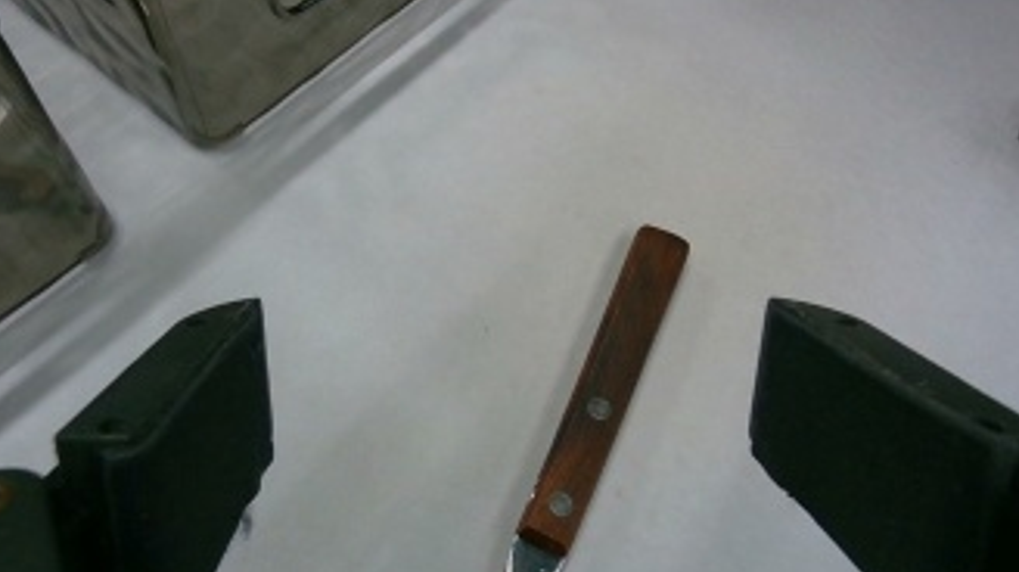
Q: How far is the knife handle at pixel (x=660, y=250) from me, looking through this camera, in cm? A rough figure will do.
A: About 20 cm.
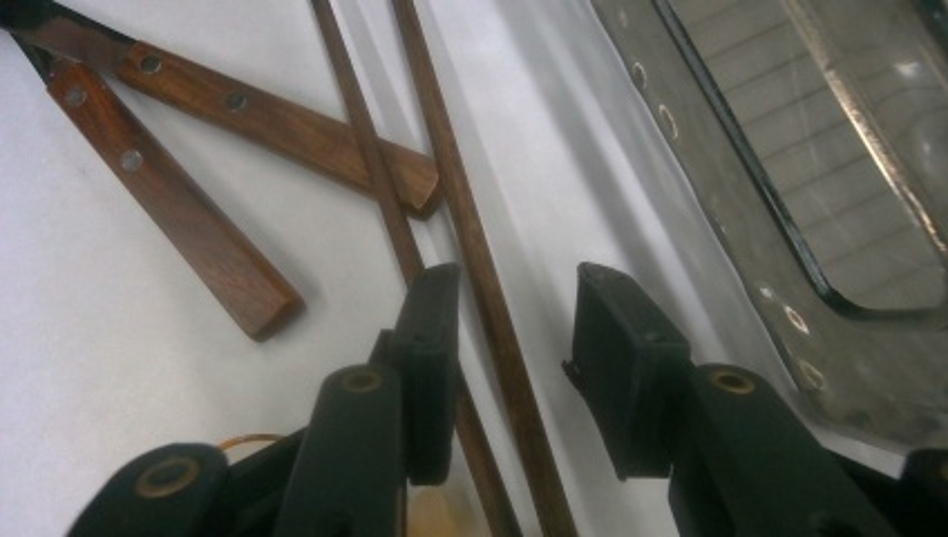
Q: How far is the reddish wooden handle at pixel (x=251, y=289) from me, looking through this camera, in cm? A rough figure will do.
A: About 13 cm.
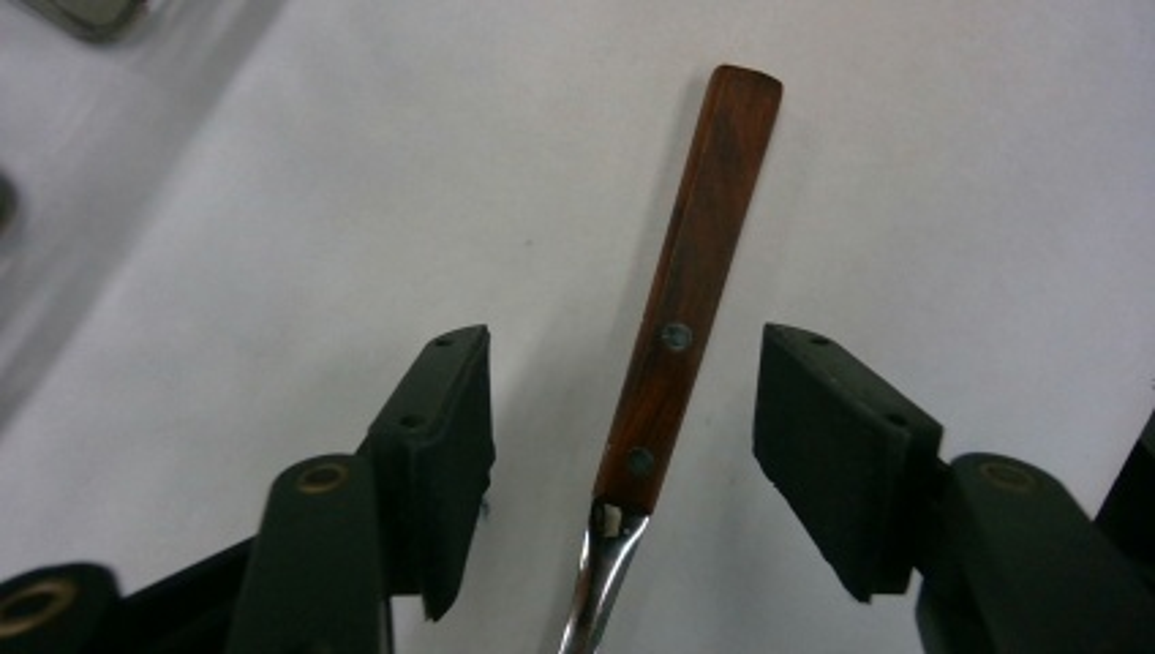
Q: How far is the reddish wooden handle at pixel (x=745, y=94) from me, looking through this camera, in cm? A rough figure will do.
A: About 13 cm.
